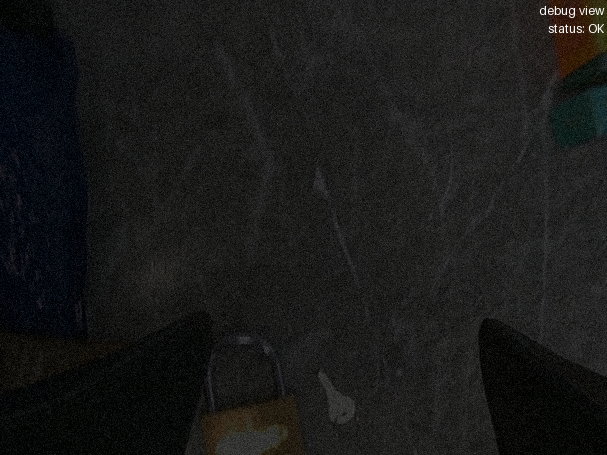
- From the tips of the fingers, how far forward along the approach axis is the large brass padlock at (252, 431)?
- 4.0 centimeters forward.
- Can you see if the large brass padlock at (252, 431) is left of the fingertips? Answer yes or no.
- yes
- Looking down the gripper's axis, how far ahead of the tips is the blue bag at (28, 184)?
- About 10.7 centimeters along the axis.
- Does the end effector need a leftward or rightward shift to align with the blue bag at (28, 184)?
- Left, no doubt.
